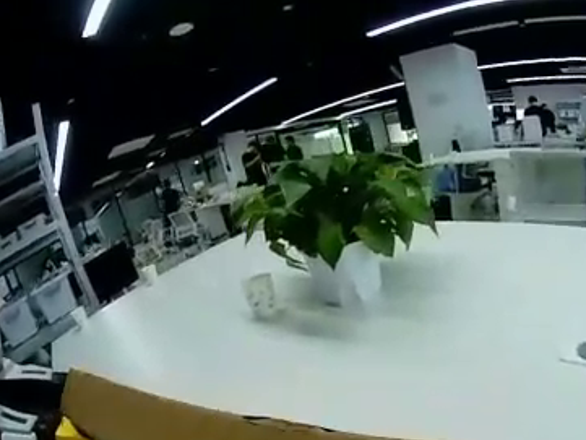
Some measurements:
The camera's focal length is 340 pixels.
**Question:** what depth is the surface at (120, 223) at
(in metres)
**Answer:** 5.989 m

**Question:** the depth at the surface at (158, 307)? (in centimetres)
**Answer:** 104.5 cm

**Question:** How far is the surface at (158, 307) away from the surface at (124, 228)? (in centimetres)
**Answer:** 559.4 cm

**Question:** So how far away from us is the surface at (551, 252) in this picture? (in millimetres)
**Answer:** 619 mm

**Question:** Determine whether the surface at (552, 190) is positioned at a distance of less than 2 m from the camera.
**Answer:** yes

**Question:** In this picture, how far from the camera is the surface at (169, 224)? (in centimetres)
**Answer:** 558.1 cm

